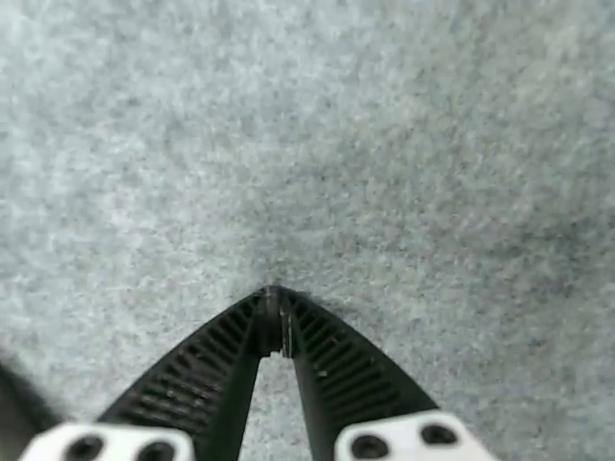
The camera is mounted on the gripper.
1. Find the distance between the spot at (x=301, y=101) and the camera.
I'd say 10.0 centimetres.
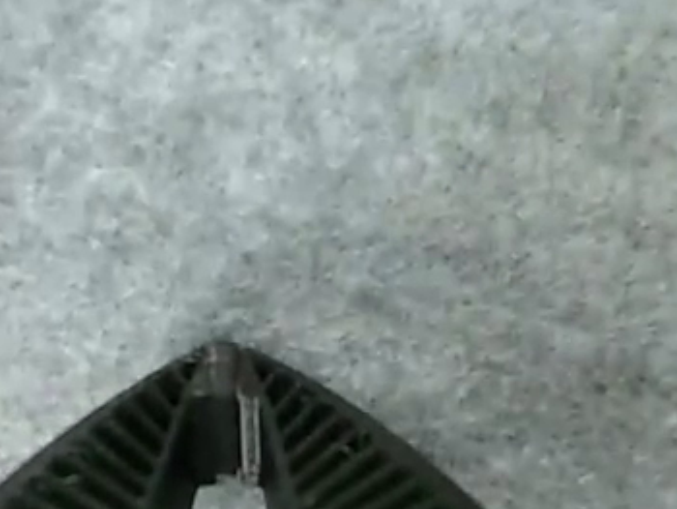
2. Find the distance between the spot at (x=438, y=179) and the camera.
I'd say 11.4 centimetres.
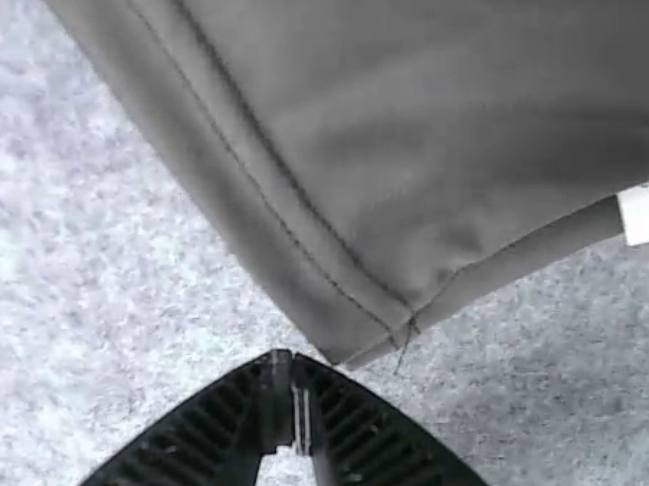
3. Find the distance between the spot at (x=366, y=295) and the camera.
I'd say 15.3 centimetres.
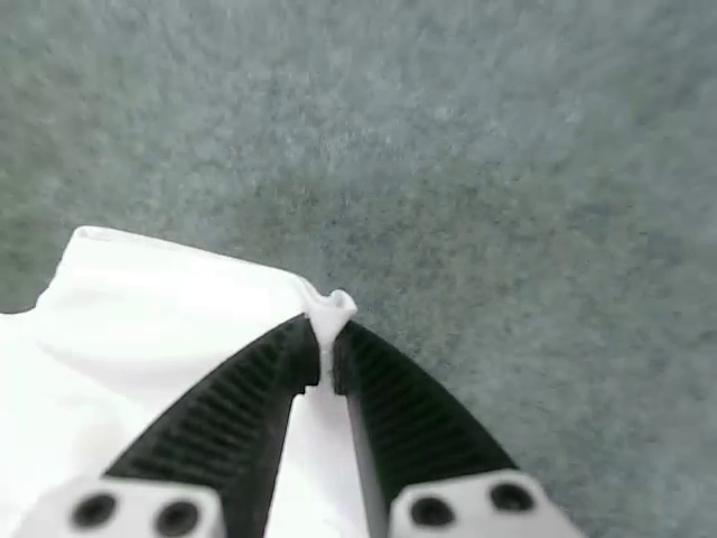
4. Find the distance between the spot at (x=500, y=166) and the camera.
I'd say 24.5 centimetres.
